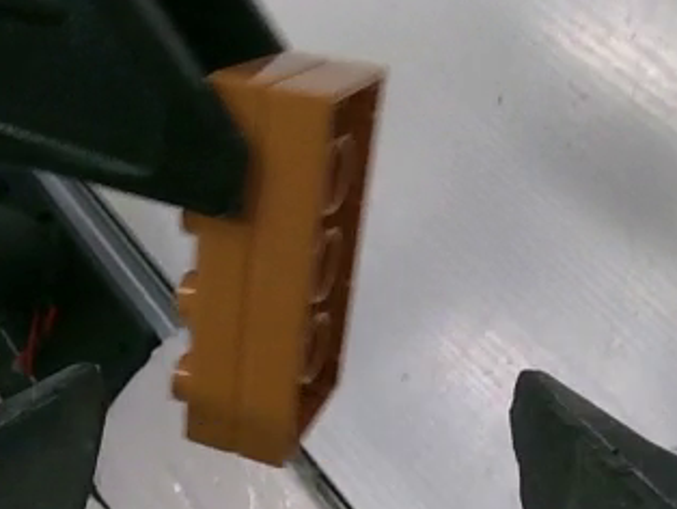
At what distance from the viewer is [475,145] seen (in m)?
0.345

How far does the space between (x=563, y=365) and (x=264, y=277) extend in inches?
8.21

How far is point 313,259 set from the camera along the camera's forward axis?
12.6cm

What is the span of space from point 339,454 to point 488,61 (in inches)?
6.84

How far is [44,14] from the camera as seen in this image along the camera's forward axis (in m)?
0.122

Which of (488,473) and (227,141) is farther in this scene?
(488,473)

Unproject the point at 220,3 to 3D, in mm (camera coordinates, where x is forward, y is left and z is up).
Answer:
(143, 20, 42)

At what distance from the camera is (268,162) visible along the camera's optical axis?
12.3 cm

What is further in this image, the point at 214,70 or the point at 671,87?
the point at 671,87

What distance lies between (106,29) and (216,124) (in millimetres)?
20

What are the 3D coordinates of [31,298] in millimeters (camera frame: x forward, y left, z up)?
(441, 161, -23)

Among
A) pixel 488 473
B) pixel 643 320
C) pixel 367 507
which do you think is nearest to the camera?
pixel 643 320

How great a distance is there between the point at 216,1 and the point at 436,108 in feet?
0.735

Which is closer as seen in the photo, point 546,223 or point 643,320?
point 643,320

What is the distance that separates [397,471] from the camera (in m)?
0.340

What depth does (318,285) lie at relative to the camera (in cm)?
13.2

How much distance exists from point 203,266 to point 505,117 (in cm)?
23.3

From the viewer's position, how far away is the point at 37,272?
438mm

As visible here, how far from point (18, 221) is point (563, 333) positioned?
0.919 ft

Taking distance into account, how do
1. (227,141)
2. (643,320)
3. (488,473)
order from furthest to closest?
(488,473)
(643,320)
(227,141)

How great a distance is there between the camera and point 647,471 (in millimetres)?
95

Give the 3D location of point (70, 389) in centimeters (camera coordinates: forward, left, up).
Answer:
(13.2, 4.2, -2.1)

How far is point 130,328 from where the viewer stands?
0.420m
